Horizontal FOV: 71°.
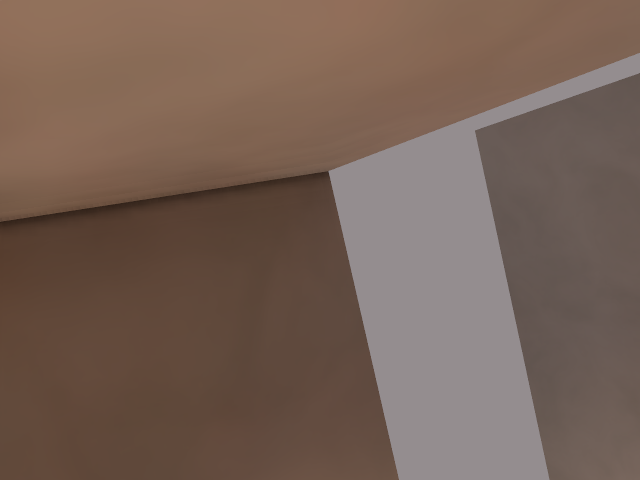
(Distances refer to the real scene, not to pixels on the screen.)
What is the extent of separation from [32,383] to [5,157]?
2.043ft

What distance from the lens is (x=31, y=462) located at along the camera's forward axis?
0.901m

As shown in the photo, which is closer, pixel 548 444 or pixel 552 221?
pixel 552 221

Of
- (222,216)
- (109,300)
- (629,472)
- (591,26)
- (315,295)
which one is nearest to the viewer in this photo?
(591,26)

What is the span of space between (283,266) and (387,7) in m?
0.981

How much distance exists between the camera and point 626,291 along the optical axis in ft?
7.417

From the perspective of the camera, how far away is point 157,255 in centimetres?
107.8

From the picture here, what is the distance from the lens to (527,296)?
106.32 inches

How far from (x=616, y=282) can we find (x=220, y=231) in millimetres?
2105

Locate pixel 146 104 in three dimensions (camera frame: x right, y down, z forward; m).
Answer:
(-0.163, -0.127, 0.423)

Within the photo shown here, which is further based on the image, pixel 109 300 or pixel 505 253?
pixel 505 253

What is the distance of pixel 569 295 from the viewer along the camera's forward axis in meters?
2.496

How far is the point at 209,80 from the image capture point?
39.9 cm

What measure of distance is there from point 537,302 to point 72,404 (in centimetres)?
248.7

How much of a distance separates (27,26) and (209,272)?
0.925 m

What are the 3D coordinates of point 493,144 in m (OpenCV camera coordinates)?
(1.030, -0.567, 2.670)

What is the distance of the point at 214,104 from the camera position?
1.543 ft

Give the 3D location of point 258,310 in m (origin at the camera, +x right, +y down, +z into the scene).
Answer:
(-0.166, 0.190, 1.214)

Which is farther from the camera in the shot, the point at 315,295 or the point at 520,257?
the point at 520,257

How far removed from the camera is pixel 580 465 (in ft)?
8.713

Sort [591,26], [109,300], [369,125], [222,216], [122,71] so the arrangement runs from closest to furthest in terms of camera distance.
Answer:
[122,71] → [591,26] → [369,125] → [109,300] → [222,216]

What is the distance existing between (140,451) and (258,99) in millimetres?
889

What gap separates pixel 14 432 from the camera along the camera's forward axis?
35.05 inches
